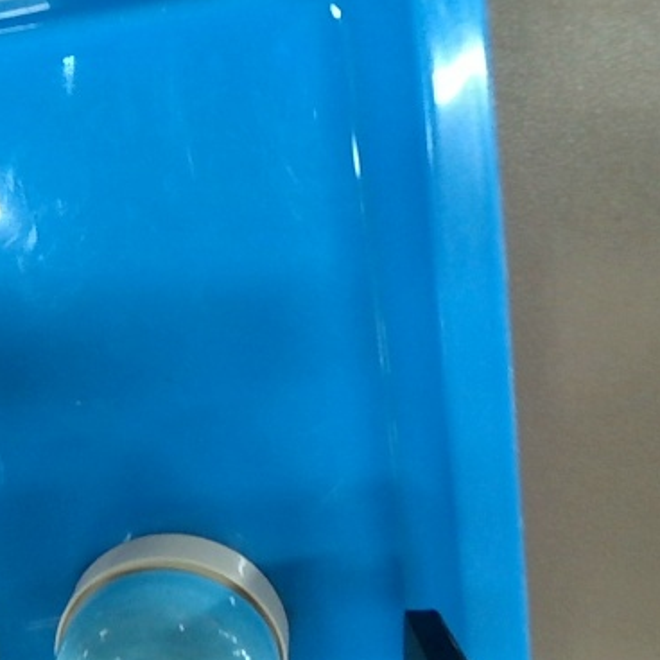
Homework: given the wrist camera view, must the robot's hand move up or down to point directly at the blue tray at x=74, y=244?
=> Up
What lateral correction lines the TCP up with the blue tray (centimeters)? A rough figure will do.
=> 3 cm left
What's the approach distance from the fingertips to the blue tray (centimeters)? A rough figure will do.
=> 2 cm
